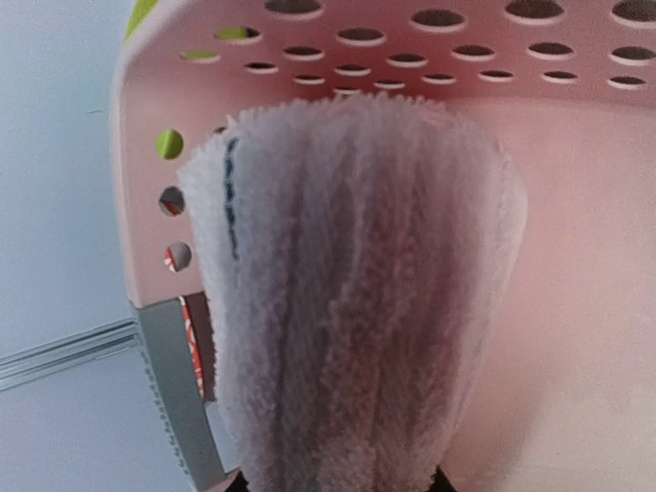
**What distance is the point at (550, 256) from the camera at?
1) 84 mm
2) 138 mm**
1

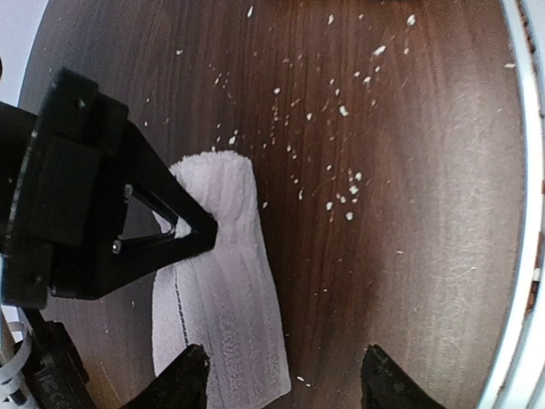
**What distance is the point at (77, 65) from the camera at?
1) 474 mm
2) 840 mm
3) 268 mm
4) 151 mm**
3

